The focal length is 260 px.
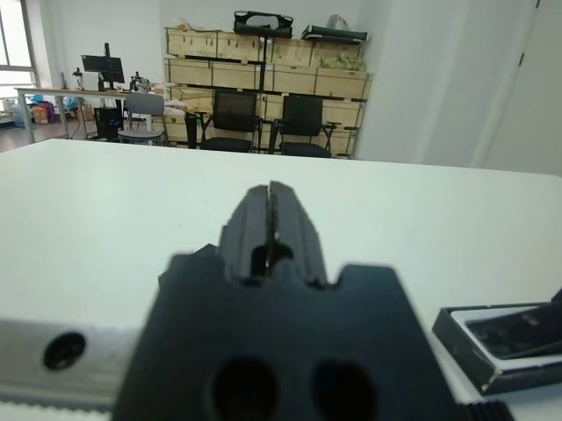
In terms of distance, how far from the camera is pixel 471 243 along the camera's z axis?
316mm

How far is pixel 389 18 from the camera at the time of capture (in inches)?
97.97

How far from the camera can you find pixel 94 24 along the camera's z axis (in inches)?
133.65

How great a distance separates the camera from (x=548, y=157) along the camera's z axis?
1.968 meters

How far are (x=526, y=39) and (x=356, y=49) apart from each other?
155.4 cm

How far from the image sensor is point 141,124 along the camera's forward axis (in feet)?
9.679

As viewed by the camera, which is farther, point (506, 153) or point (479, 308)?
point (506, 153)

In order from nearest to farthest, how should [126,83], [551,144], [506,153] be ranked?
[551,144] < [506,153] < [126,83]

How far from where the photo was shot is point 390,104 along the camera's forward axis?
8.980 ft

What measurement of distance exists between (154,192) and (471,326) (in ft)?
1.266

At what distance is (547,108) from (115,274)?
3.118 meters

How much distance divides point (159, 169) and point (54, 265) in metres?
0.301

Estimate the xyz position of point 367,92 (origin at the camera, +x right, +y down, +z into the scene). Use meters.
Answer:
(1.114, -1.345, 2.901)

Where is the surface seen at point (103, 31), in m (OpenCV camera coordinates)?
(-2.213, -2.435, 3.411)

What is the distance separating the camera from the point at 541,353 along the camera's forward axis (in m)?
0.147

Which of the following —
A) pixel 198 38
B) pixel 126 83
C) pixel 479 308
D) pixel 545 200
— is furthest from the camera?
pixel 126 83

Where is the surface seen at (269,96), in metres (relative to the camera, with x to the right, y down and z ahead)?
(0.011, -1.319, 2.932)

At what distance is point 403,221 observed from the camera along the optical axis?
0.360 meters

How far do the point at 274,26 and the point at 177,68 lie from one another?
116.9cm

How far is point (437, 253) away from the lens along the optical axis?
0.934 ft

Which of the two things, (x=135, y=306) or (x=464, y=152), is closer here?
(x=135, y=306)

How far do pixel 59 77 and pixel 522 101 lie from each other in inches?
218.85

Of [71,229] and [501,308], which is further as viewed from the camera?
[71,229]
